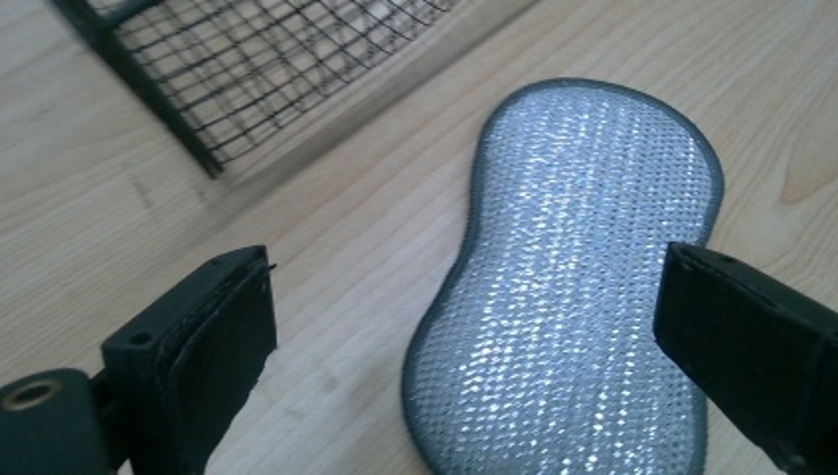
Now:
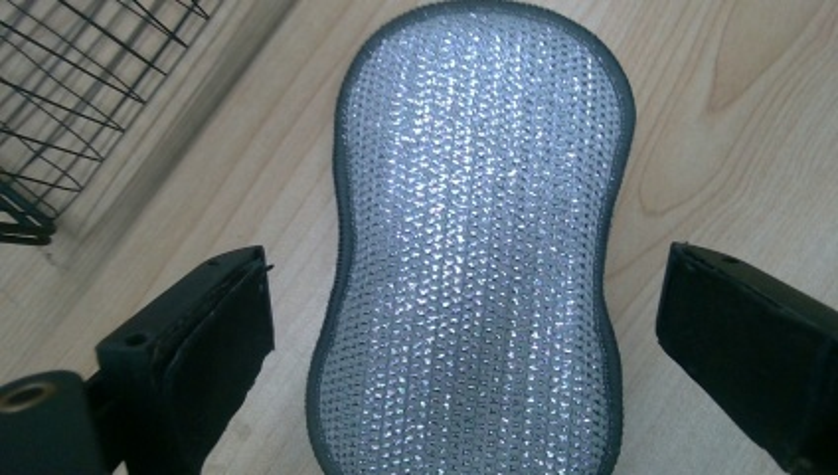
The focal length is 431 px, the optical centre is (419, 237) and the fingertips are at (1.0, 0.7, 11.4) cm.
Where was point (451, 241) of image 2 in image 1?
[568, 243]
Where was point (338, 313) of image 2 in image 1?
[455, 286]
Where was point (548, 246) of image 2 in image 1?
[652, 266]
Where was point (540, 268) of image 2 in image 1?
[642, 283]
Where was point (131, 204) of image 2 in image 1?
[284, 170]
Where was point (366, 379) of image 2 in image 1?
[474, 343]
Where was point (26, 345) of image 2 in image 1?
[154, 261]
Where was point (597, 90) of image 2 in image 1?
[696, 160]
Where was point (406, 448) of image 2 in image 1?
[502, 414]
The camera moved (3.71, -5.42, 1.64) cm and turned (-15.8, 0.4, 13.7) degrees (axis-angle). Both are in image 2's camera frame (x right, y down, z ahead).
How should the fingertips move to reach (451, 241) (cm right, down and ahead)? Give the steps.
Same point in image 1: (568, 243)
Lens distortion: small
With the camera's turn undone = (568, 243) rotated by (15.8, -0.4, -13.7) degrees = (554, 85)
Shift in y = 85 − 241 = -156 px
Pixels from centre = 85 − 237 = -152 px
Depth = (focal length × move down − pixels from centre × move ahead) ÷ shift = (431 × (-5.42) − (-152) × 1.64) ÷ (-156) = (-2336.02 − (-249.28)) ÷ (-156) = -2086.74 ÷ (-156) = 13.4 cm
Right of the camera = (x − centre x) × depth ÷ focal length = (451 − 419) × 13.4 ÷ 431 = 1.0 cm
Down from the camera = (y − centre y) × depth ÷ focal length = (241 − 237) × 13.4 ÷ 431 = 0.1 cm
Offset = (right, down, depth) − fingertips = (1.0, 0.1, 13.4) − (1.0, 0.7, 11.4) = (0.0, -0.6, 2.0) cm
Between the fingers? no
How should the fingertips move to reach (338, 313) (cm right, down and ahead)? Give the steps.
Same point in image 1: (455, 286)
Lens distortion: small
With the camera's turn undone = (455, 286) rotated by (15.8, -0.4, -13.7) degrees = (449, 158)
Shift in y = 158 − 313 = -155 px
Pixels from centre = 158 − 237 = -79 px
Depth = (focal length × move down − pixels from centre × move ahead) ÷ shift = (431 × (-5.42) − (-79) × 1.64) ÷ (-155) = (-2336.02 − (-129.56)) ÷ (-155) = -2206.46 ÷ (-155) = 14.2 cm
Right of the camera = (x − centre x) × depth ÷ focal length = (338 − 419) × 14.2 ÷ 431 = -2.7 cm
Down from the camera = (y − centre y) × depth ÷ focal length = (313 − 237) × 14.2 ÷ 431 = 2.5 cm
Offset = (right, down, depth) − fingertips = (-2.7, 2.5, 14.2) − (1.0, 0.7, 11.4) = (-3.7, 1.8, 2.8) cm
Between the fingers? no
